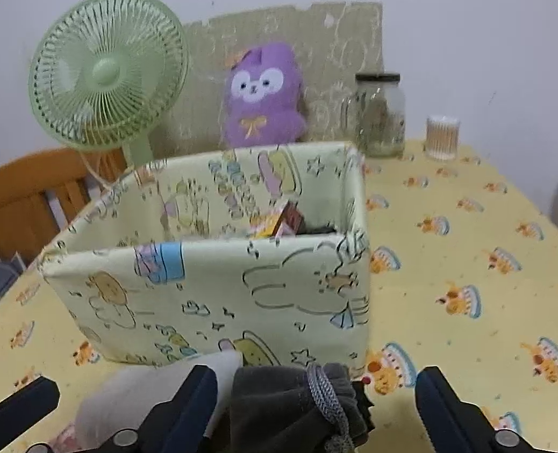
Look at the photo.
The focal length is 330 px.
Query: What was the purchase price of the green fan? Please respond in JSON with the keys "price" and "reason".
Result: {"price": null, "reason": "The price of the fan cannot be determined from the photo."}
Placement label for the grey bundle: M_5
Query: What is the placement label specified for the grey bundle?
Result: The placement label specified for the grey bundle is M_5.
Query: From the camera, how far is point (x=398, y=222) (inches)?
Result: about 13.0 inches
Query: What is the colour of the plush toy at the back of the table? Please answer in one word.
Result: Purple
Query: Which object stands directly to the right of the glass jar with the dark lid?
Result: A small, pale, ribbed container
